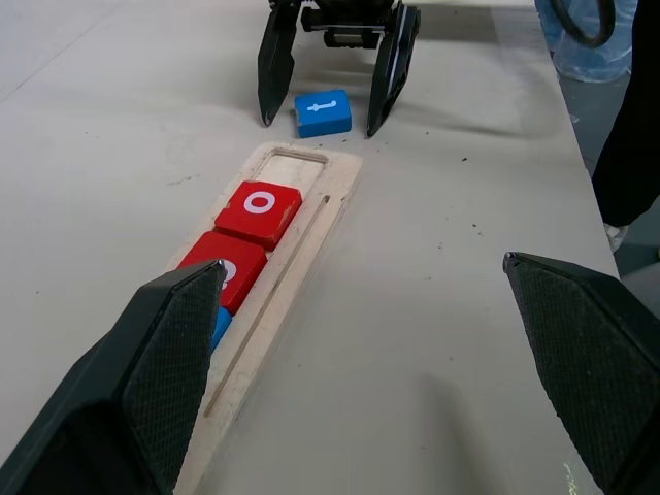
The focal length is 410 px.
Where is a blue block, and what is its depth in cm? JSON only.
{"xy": [324, 112], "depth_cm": 22.9}
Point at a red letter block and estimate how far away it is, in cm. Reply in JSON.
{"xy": [258, 216], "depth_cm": 18.2}
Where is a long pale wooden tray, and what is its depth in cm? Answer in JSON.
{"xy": [326, 175], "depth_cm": 20.4}
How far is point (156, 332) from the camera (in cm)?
6.6
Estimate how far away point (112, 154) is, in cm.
23.7
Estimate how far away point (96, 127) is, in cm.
25.7
